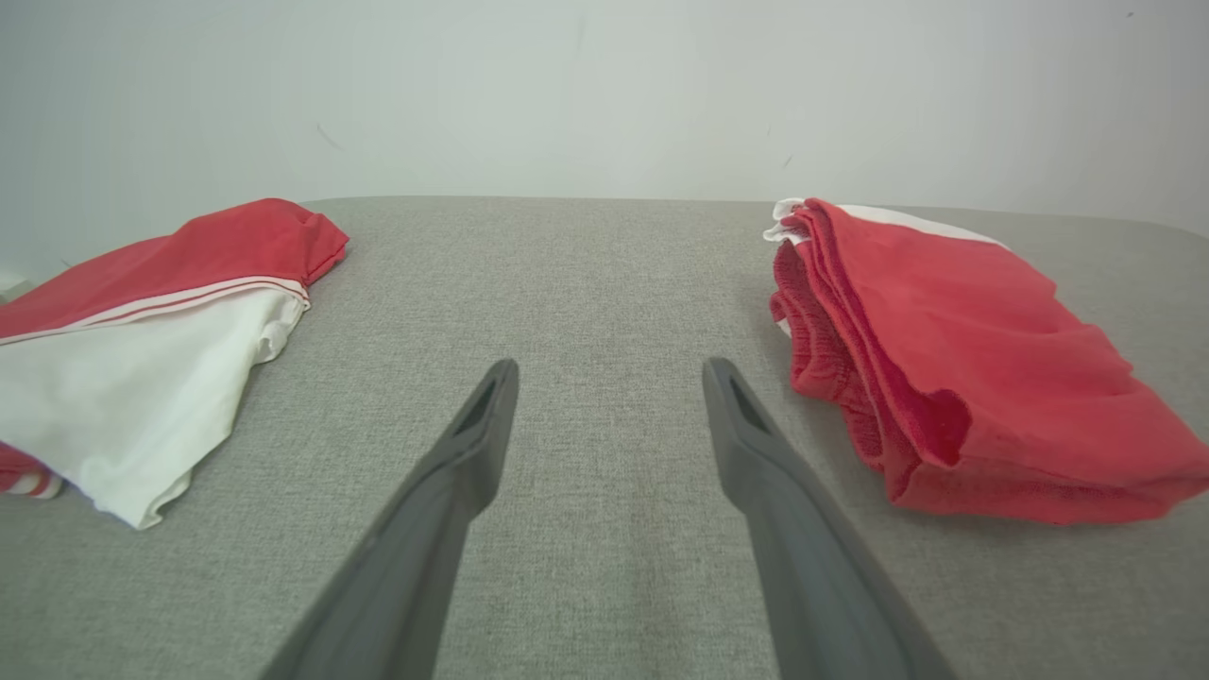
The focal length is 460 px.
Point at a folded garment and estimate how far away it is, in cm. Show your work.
Location: (954, 359)
Edges: (795, 198), (1094, 522)
Size in the image = √((1094 - 795)² + (522 - 198)²) = 441 px
Real size ≈ 18.0 cm
Distance from the camera = focal length · real size / size in the image = 460 · 18.0 / 441 = 18.8 cm
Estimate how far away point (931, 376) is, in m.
0.157
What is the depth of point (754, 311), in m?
0.272
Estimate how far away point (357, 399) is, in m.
0.216
